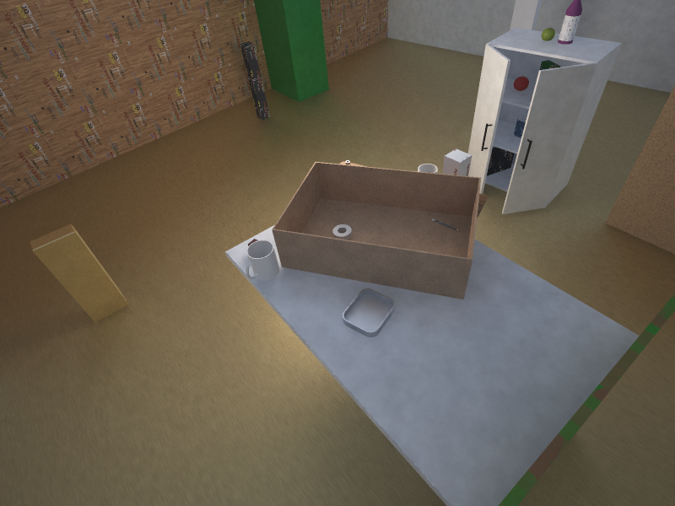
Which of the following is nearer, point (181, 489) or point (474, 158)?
point (181, 489)

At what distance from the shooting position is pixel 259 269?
126.9cm

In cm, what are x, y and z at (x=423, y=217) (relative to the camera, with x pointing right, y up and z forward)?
(32.2, 13.3, 146.4)

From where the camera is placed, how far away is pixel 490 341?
1.074m

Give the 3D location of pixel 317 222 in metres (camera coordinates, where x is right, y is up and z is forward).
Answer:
(-0.075, 0.117, 1.496)

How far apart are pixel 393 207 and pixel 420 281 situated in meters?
0.430

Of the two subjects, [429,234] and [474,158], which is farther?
[474,158]

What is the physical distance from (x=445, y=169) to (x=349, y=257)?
1.799ft

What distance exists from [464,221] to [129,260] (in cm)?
195.7

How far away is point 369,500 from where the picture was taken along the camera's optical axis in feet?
4.473

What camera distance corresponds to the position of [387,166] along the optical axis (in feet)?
9.353

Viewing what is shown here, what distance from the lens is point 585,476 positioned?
136.0 cm

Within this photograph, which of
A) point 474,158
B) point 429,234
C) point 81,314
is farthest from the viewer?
point 474,158

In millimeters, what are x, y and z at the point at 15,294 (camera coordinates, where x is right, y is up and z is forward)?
(-1831, -238, 2237)

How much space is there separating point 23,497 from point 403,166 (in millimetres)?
2634

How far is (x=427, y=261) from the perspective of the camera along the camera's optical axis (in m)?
1.117

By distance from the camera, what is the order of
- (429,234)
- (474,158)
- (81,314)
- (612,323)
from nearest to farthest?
1. (612,323)
2. (429,234)
3. (81,314)
4. (474,158)

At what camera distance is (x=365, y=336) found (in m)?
1.120

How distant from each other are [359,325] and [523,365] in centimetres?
44.4

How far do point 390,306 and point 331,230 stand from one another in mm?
408

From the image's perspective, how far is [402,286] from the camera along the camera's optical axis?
1.225 m

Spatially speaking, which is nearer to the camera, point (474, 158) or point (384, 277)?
point (384, 277)

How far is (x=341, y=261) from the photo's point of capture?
123.2cm
